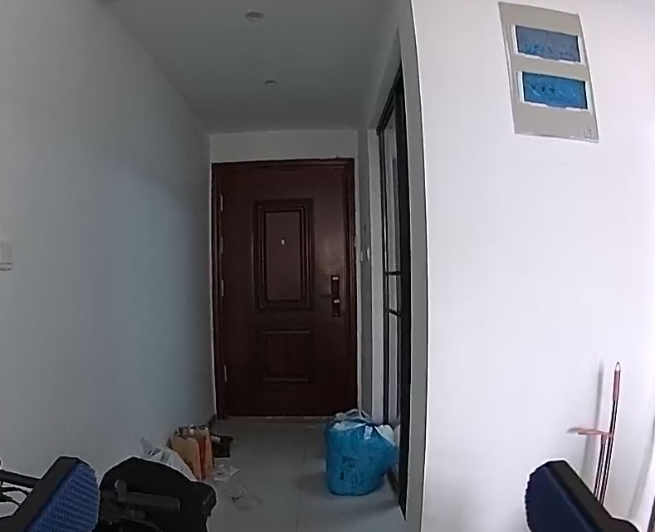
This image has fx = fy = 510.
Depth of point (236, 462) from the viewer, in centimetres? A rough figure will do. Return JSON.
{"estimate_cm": 312}
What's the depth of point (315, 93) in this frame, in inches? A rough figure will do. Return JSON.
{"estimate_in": 134}
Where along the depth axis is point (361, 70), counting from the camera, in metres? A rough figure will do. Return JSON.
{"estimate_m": 2.99}
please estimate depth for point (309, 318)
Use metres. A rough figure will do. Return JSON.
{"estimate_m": 4.24}
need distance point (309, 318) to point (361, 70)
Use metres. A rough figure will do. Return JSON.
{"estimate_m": 2.09}
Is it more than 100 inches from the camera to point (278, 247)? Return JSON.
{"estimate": true}
